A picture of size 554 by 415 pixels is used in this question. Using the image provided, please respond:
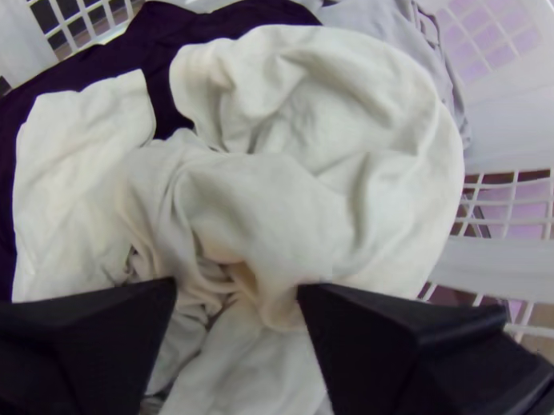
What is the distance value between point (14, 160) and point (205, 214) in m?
0.17

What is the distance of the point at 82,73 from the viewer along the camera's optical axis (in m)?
0.16

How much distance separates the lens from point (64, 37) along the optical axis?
0.15 meters

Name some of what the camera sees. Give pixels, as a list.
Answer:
- basket [519,262]

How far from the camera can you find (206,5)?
0.23 metres

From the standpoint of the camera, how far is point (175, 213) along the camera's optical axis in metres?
0.09

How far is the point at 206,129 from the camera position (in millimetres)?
124

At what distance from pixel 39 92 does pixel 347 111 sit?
227mm

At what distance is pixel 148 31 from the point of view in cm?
18.2

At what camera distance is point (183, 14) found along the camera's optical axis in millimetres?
190

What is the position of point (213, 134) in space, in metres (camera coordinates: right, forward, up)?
(-0.029, 0.125, 0.035)

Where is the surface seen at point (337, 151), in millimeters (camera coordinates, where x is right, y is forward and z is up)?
(26, 116, 24)

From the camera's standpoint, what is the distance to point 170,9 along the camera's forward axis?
19.1cm
